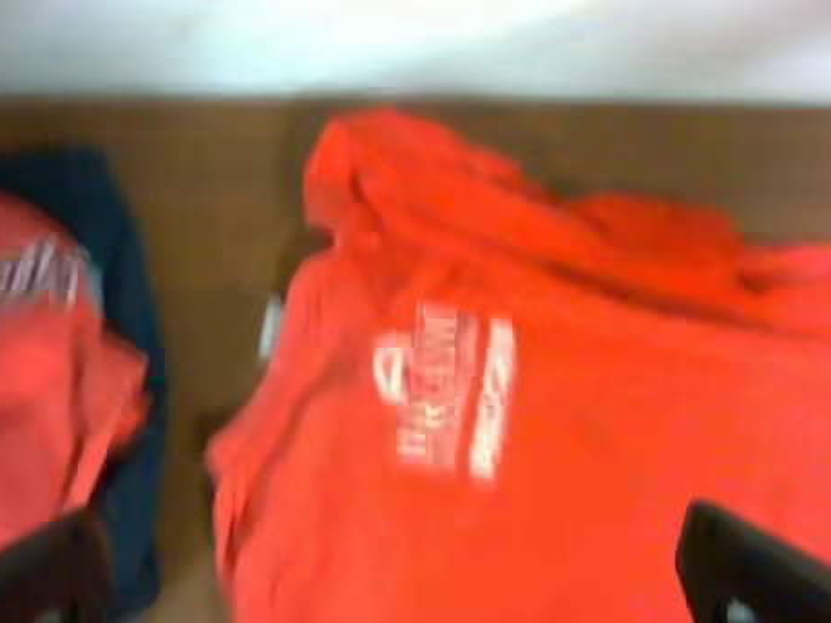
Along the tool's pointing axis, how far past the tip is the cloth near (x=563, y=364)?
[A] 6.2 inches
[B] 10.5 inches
B

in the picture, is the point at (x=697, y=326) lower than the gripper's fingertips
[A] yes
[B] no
B

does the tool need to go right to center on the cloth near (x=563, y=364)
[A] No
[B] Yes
B

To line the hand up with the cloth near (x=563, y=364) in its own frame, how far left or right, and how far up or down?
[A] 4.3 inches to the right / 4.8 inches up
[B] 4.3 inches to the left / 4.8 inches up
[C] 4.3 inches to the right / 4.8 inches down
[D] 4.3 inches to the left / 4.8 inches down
C

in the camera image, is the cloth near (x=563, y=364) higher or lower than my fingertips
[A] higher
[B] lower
A

